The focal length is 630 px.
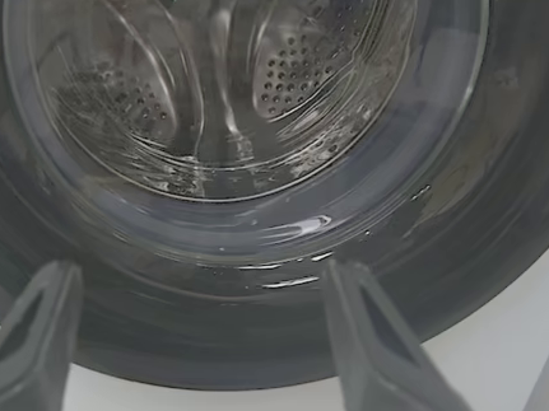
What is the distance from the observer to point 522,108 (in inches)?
16.69

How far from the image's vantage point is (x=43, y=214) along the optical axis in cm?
41.5

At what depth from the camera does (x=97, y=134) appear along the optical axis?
44.5cm

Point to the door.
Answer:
[240,57]

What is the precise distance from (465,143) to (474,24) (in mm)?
77

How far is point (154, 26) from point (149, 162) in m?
0.100

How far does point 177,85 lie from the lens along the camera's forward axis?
44.8cm

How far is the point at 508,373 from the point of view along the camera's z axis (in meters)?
0.584

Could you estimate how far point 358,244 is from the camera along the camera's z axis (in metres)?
0.470

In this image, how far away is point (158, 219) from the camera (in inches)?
18.57

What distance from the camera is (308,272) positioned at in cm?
46.5

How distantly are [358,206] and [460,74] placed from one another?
0.385 feet

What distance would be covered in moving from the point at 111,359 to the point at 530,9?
0.362 meters

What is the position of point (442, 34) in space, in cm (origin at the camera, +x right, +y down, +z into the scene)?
(10.9, -11.3, 43.2)

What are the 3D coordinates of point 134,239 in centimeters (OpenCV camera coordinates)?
(-10.5, 2.6, 45.2)
